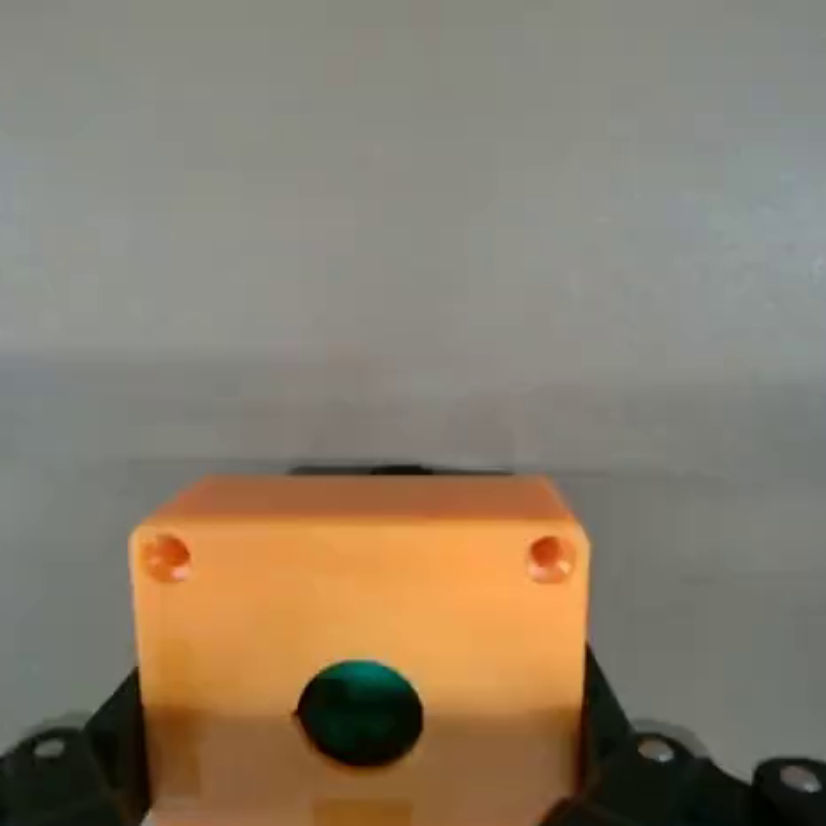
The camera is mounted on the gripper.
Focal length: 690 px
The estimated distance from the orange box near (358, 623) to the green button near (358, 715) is 0.019 metres.
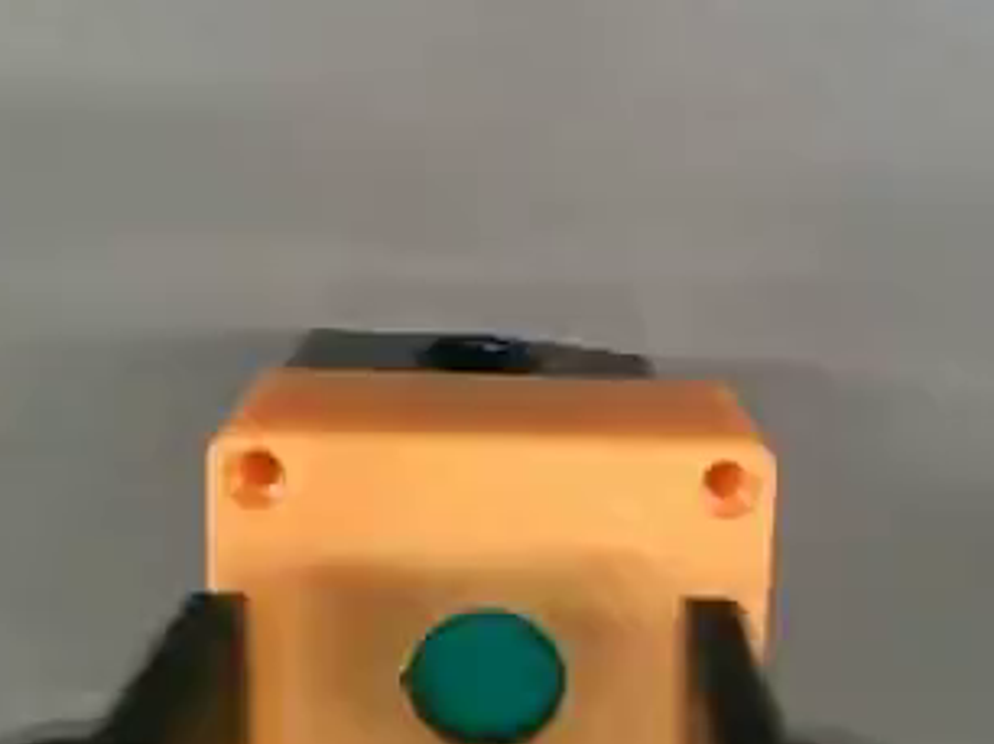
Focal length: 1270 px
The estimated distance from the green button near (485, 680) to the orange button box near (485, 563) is 0.017 metres.
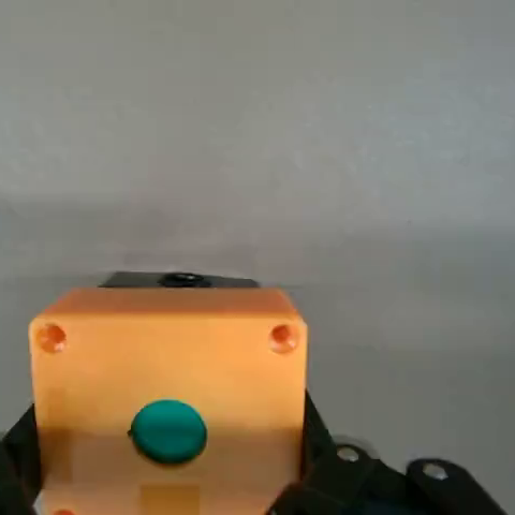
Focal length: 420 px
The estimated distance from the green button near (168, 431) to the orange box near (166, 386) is 0.013 metres.
